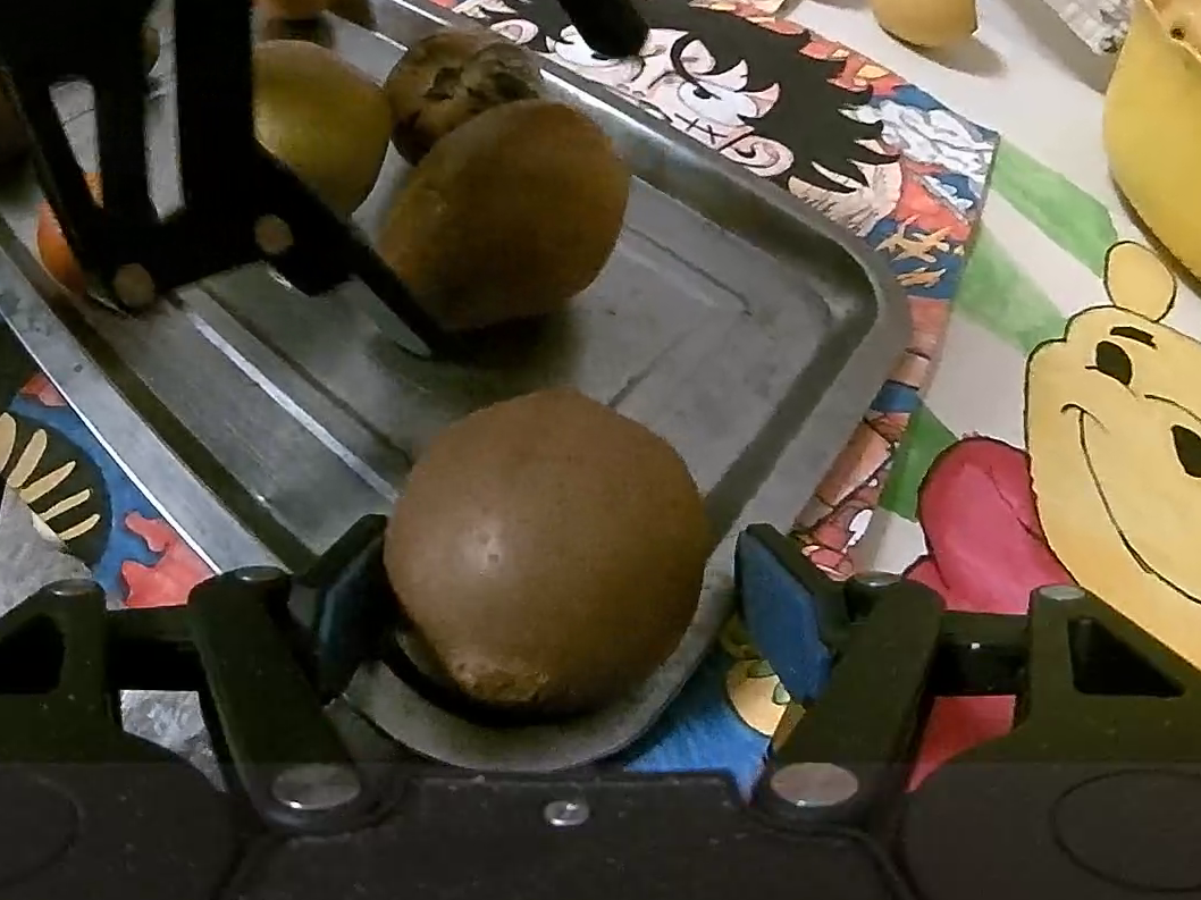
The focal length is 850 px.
Operator: Determine whether the round brown fruit at x=547, y=561 is down or up from the metal tray at x=797, y=283 in the image.
Robot: down
Operator: Would you say the metal tray at x=797, y=283 is farther from the viewer than the round brown fruit at x=547, y=561, or closer to the viewer?
Robot: farther
Operator: Is the round brown fruit at x=547, y=561 found to the left or right of the metal tray at x=797, y=283 in this wrist-cam image?
Robot: left
Operator: Is the round brown fruit at x=547, y=561 too wide to fit in the gripper, which opens to 0.1 m?
Robot: No
